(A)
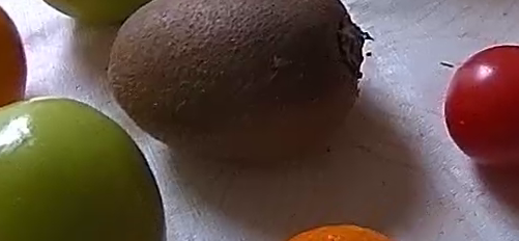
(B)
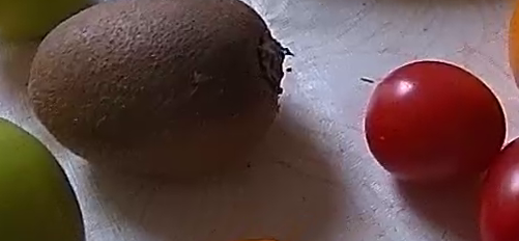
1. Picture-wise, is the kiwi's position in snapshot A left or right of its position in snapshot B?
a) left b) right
b
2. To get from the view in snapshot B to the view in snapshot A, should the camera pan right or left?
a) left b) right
a
